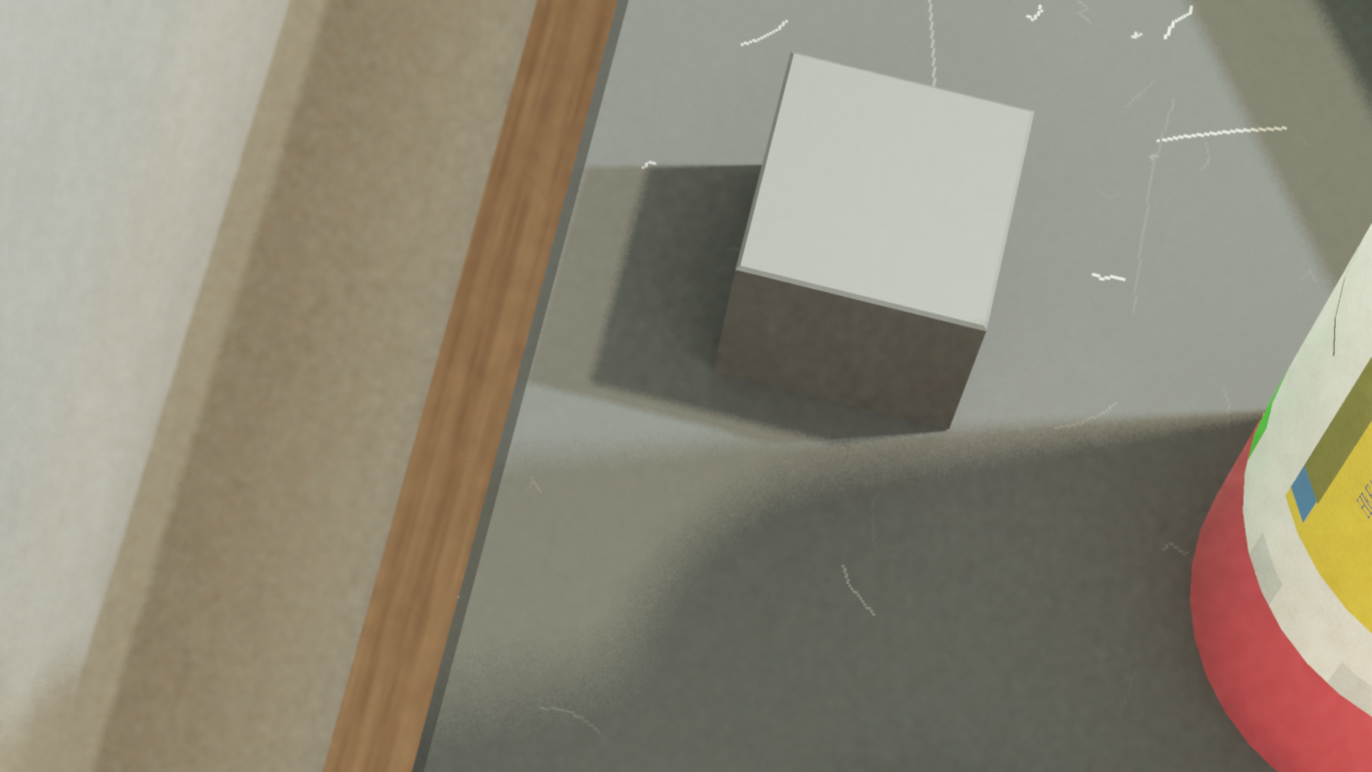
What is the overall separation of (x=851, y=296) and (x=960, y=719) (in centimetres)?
7.2

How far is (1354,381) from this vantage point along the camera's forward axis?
1.649ft

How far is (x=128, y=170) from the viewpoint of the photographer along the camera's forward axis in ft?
2.00

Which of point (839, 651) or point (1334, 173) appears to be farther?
point (1334, 173)

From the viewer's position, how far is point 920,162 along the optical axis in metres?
0.58

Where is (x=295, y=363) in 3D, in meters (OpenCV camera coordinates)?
(-0.096, -0.005, 0.896)

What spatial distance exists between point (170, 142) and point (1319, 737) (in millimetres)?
226

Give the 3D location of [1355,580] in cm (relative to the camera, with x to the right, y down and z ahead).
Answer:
(9.7, 2.8, 52.6)

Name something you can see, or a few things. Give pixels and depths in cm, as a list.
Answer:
- block (873, 240): 57.8 cm

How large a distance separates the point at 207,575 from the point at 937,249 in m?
0.30

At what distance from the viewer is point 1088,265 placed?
0.62m

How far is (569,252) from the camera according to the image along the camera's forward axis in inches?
24.33

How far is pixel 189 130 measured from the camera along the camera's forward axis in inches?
25.96

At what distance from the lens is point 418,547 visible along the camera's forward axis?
1.27m

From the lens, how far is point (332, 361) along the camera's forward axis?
3.199 ft

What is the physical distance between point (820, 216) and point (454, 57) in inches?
21.24

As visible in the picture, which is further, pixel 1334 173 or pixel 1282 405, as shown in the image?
pixel 1334 173

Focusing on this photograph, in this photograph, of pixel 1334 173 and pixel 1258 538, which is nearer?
pixel 1258 538
